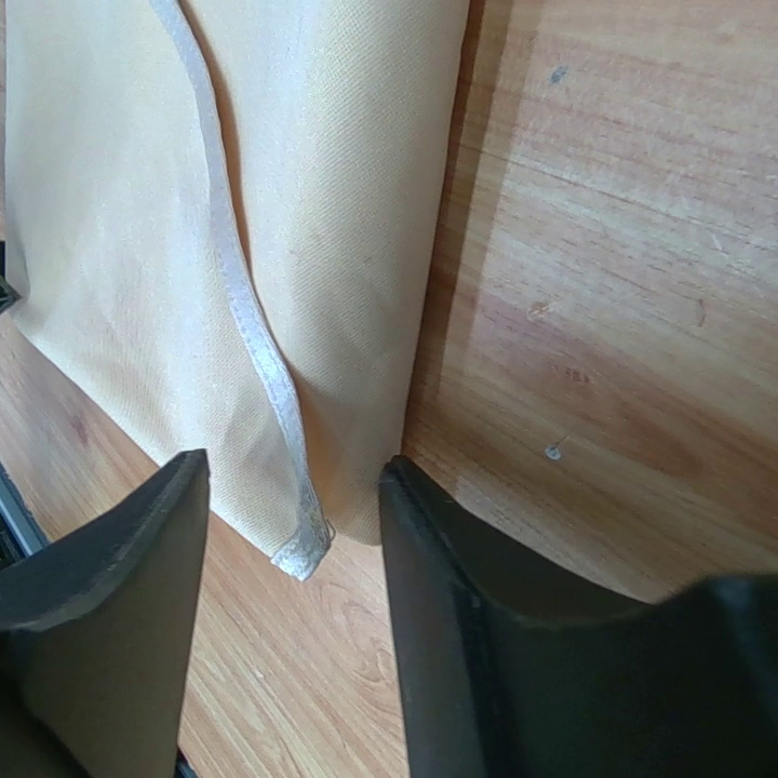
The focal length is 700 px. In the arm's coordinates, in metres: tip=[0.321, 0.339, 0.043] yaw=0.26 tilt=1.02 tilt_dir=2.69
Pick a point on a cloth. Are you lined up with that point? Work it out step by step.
Cloth: at (228, 125)
Where the gripper would land, going straight down: (302, 463)
Offset right in the image ≈ -0.033 m
Offset up in the image ≈ 0.071 m
Image right, in the arm's axes = (cos(yaw), sin(yaw)) = (cos(0.26), sin(0.26)) = (0.966, 0.257)
Image up, in the arm's axes = (-sin(yaw), cos(yaw)) = (-0.257, 0.966)
Move = offset right × image right + offset up × image up = -0.033 × (0.966, 0.257) + 0.071 × (-0.257, 0.966) = (-0.050, 0.060) m
Target = tip + move = (0.321, 0.339) + (-0.050, 0.060) = (0.271, 0.399) m
Length of the move = √((-0.050)² + 0.060²) = 0.078 m
Lined up (within 0.02 m)? 0.078 ≥ 0.02, so no
